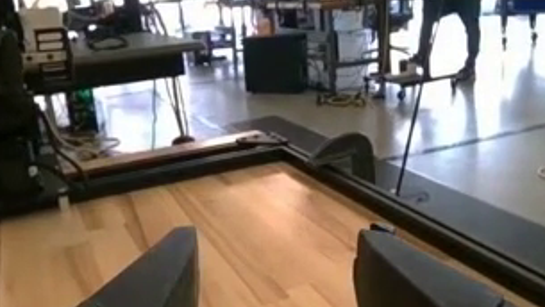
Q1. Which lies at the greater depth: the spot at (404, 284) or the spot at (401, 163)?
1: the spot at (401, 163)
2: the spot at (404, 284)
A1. 1

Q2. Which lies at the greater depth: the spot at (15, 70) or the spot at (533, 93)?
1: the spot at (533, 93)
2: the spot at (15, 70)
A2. 1

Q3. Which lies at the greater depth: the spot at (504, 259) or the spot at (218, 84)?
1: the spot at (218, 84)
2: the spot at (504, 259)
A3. 1

